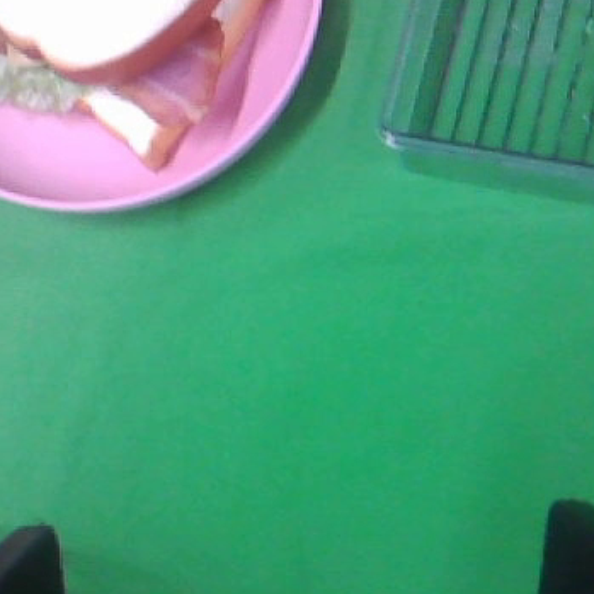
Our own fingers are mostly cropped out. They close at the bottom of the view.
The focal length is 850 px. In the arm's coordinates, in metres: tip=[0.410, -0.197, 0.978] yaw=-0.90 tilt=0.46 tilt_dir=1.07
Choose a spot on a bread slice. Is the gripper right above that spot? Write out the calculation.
Bread slice: pixel (102, 28)
Spot straight below the gripper: (380, 458)
Error right in the picture ≈ -0.111 m
Error up in the picture ≈ 0.176 m
Picture right, in the arm's axes = (cos(yaw), sin(yaw)) = (cos(-0.90), sin(-0.90)) = (0.622, -0.783)
Picture up, in the arm's axes = (-sin(yaw), cos(yaw)) = (0.783, 0.622)
Move = error right × picture right + error up × picture up = -0.111 × (0.622, -0.783) + 0.176 × (0.783, 0.622) = (0.069, 0.196) m
Goal = tip + move = (0.410, -0.197) + (0.069, 0.196) = (0.479, -0.001) m
Distance to move = √(0.069² + 0.196²) = 0.208 m
Lined up (within 0.02 m)? 0.208 ≥ 0.02, so no
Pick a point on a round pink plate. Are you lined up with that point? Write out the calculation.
Round pink plate: pixel (45, 162)
Spot straight below the gripper: (380, 458)
Error right in the picture ≈ -0.156 m
Error up in the picture ≈ 0.135 m
Picture right, in the arm's axes = (cos(yaw), sin(yaw)) = (cos(-0.90), sin(-0.90)) = (0.622, -0.783)
Picture up, in the arm's axes = (-sin(yaw), cos(yaw)) = (0.783, 0.622)
Move = error right × picture right + error up × picture up = -0.156 × (0.622, -0.783) + 0.135 × (0.783, 0.622) = (0.009, 0.206) m
Goal = tip + move = (0.410, -0.197) + (0.009, 0.206) = (0.419, 0.009) m
Distance to move = √(0.009² + 0.206²) = 0.206 m
Lined up (within 0.02 m)? 0.206 ≥ 0.02, so no
